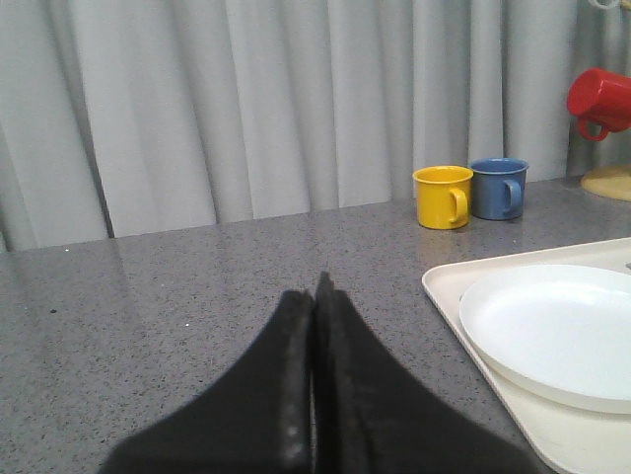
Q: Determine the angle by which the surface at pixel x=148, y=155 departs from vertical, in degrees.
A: ~1°
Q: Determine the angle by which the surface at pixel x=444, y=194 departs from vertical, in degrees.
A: ~5°
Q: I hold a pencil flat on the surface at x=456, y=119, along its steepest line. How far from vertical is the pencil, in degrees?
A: ~0°
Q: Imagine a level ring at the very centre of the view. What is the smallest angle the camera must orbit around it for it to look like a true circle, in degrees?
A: ~68°
